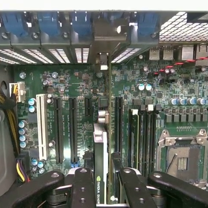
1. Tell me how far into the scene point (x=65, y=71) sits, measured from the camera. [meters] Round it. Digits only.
0.22
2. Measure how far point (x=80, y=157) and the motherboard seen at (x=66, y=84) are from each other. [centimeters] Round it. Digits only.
10
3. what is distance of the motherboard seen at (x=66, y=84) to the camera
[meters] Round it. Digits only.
0.23
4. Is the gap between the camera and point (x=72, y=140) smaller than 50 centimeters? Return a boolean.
true
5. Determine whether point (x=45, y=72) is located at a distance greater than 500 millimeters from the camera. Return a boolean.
false
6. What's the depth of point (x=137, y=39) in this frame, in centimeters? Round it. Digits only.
12
